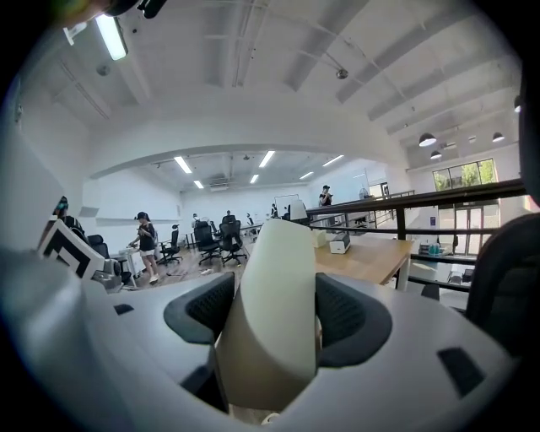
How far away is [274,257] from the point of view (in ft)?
0.323

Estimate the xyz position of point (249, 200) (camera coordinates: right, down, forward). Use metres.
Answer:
(-1.004, -0.558, 5.374)

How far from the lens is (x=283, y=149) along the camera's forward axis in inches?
86.26

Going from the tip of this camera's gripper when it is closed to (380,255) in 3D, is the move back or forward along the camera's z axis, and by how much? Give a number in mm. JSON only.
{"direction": "forward", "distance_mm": 406}

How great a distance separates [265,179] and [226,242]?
343.8 centimetres

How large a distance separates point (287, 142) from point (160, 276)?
411.9 centimetres

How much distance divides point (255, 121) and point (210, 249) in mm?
3127

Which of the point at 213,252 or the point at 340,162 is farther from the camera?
the point at 340,162

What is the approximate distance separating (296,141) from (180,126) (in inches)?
77.24

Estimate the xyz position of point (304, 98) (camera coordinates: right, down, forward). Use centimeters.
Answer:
(68.3, -250.5, 216.0)

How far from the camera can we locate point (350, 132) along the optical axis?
259.7 cm

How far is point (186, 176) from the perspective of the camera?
4883 mm

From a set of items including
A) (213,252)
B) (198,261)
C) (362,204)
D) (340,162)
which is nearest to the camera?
(362,204)

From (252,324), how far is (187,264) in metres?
4.202

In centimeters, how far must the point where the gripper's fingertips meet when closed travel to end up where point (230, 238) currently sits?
294.6

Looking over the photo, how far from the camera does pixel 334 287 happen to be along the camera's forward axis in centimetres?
6.8

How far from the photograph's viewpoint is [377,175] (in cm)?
377.0

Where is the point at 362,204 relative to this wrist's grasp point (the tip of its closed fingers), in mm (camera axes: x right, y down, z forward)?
(742, -125, 809)

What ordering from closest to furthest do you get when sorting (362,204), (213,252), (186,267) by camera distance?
(362,204), (186,267), (213,252)

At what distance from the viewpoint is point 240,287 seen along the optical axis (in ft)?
0.286

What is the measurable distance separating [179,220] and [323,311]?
20.503ft

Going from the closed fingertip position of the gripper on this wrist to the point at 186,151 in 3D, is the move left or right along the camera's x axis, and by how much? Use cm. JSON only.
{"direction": "left", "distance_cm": 128.6}

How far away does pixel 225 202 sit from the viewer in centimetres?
528.8

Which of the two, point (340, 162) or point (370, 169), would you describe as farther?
point (340, 162)

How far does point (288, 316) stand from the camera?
0.223 ft

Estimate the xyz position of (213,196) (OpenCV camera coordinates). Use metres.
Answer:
(-2.612, -0.754, 5.235)

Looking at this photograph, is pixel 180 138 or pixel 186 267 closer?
pixel 180 138
